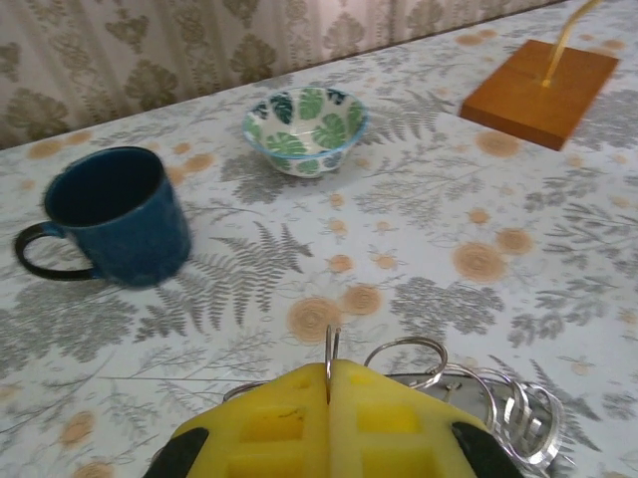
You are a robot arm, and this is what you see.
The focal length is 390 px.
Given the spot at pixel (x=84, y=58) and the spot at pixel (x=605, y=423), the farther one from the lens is the spot at pixel (x=84, y=58).
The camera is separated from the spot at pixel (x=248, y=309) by 12.2 inches.
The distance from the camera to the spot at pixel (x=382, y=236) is 13.8 inches.
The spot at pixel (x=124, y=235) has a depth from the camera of 10.8 inches.
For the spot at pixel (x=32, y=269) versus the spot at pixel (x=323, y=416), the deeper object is the spot at pixel (x=32, y=269).
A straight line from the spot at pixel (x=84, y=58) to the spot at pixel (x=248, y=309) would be 15.1 inches long.
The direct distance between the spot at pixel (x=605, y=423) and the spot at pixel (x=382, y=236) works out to 8.0 inches.
